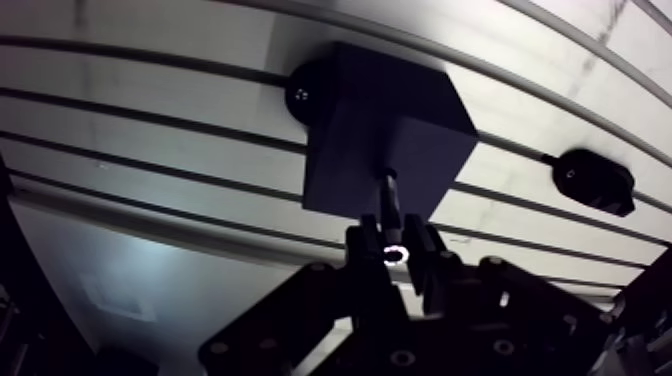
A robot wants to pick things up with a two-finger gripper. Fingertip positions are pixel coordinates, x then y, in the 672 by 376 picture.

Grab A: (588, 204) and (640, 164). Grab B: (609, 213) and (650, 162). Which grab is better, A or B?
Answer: A

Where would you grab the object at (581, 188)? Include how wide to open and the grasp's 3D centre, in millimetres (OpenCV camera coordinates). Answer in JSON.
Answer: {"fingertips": [[587, 209], [622, 149]], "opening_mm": 73, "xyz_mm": [249, -9, 271]}

